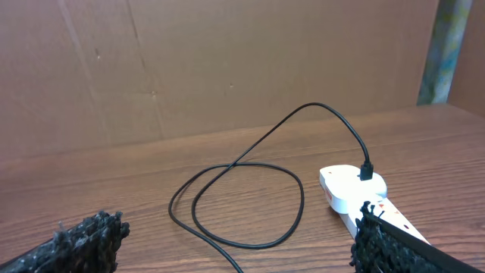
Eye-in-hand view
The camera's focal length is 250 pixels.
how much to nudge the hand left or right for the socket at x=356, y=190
right: 13.8 centimetres

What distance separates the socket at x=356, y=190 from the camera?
29.4 centimetres

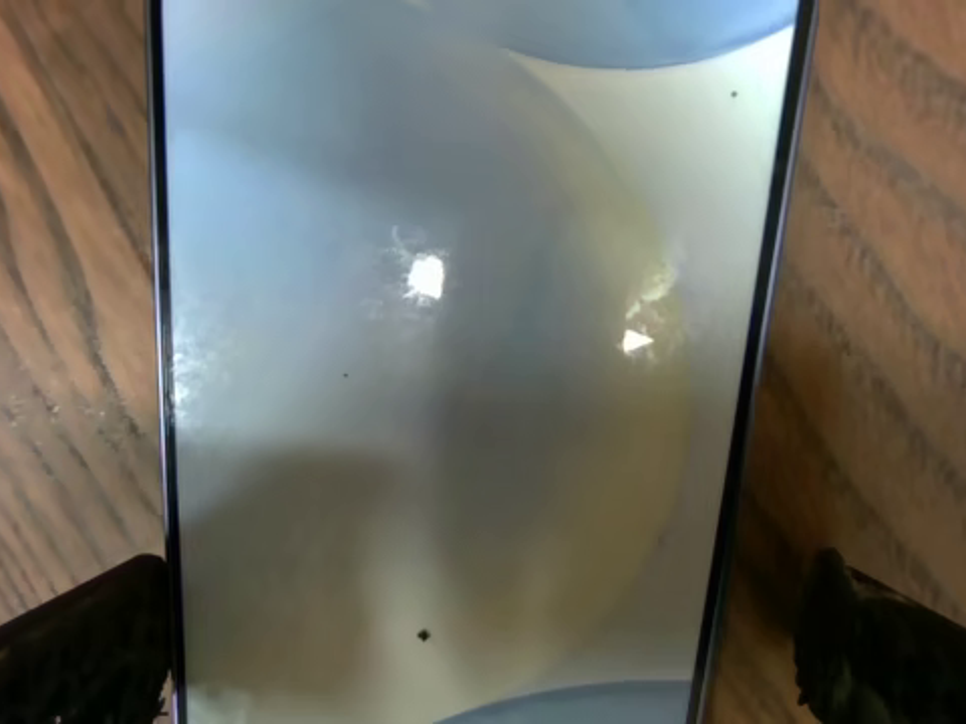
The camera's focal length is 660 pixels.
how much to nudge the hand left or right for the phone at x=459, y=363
left: 0.4 centimetres

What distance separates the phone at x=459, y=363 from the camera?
8.7 centimetres

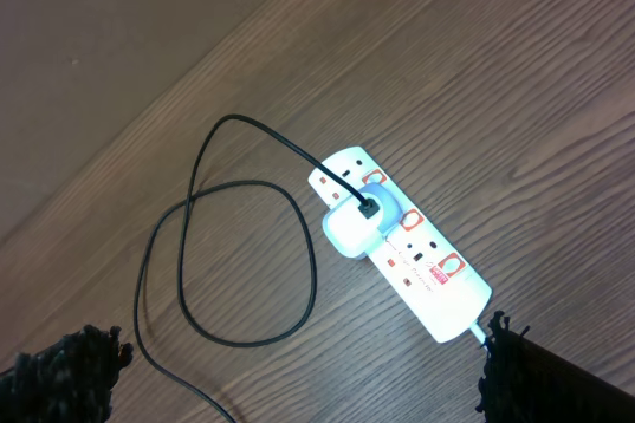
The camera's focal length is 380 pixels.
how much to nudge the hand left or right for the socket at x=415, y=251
right: 10.0 centimetres

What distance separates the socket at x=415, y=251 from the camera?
35.1 centimetres

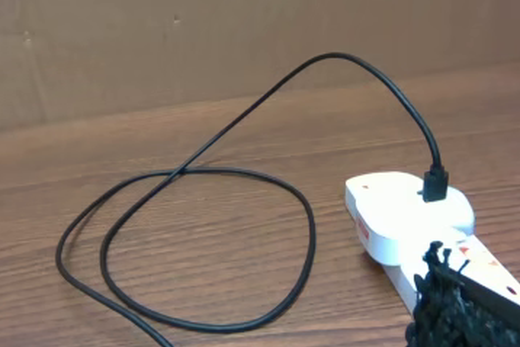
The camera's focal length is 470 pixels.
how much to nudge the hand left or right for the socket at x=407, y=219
right: 13.4 centimetres

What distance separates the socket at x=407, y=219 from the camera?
29.6 centimetres

